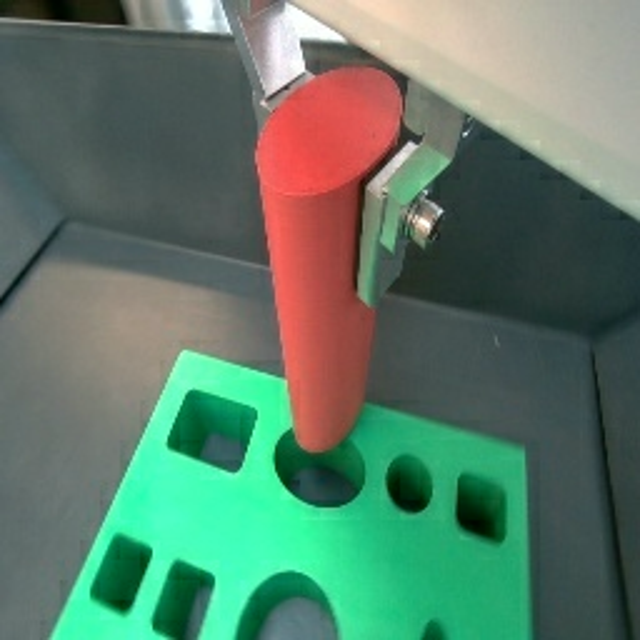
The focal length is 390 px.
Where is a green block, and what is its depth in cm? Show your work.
Location: (426, 531)
Edge pixels: (116, 496), (526, 496)
Apparent size = 526 - 116 = 410 px
True size ≈ 23.9 cm
Distance = focal length × true size / apparent size = 390 × 23.9 / 410 = 22.7 cm
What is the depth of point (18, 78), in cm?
36.5
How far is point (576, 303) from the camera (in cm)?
30.9
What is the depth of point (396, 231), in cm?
10.9
